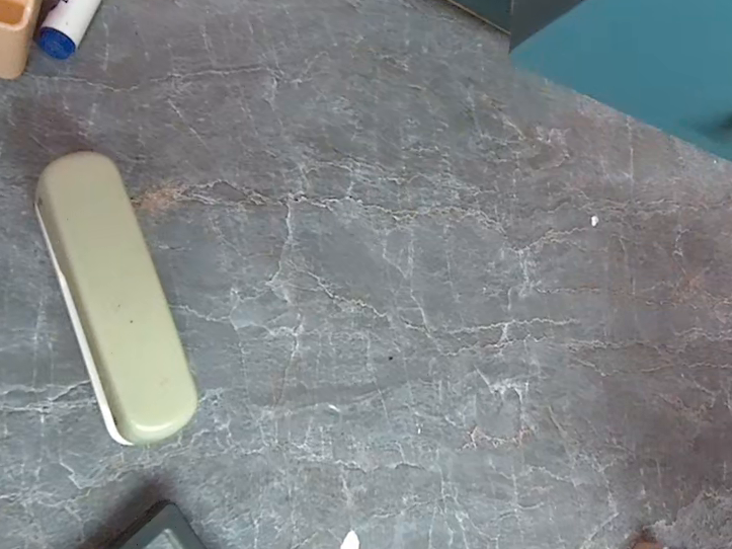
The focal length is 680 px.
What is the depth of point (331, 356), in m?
0.328
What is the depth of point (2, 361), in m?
0.260
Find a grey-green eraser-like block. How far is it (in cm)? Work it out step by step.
Location: (111, 290)
Endpoints: (67, 156), (162, 439)
Apparent size = √((162 − 67)² + (439 − 156)²) = 299 px
Real size ≈ 10.4 cm
Distance from the camera = focal length × real size / apparent size = 680 × 10.4 / 299 = 23.7 cm
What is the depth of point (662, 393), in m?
0.436
